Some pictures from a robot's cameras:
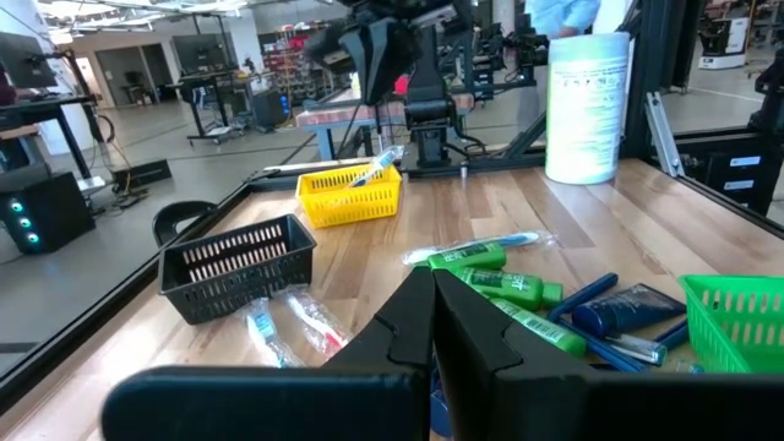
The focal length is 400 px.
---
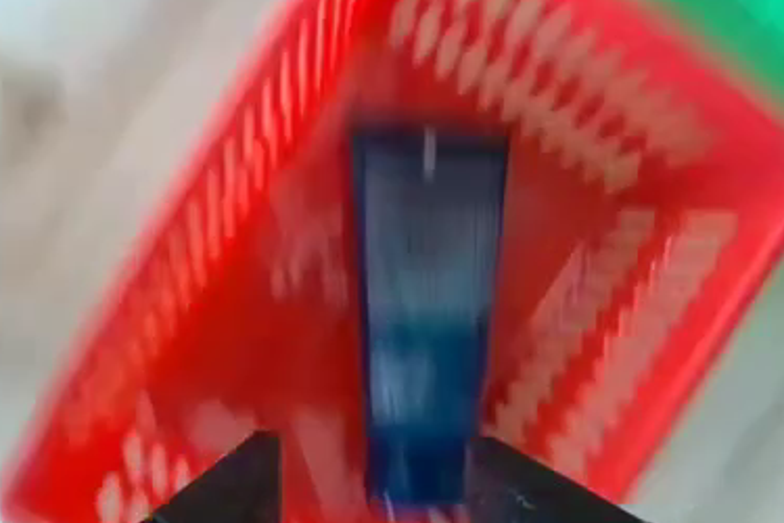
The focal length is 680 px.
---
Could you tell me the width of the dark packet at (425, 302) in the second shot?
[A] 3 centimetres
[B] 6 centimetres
[A]
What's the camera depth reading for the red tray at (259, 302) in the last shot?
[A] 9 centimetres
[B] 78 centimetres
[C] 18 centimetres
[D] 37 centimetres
[C]
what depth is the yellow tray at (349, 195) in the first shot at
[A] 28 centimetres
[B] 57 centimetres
[B]
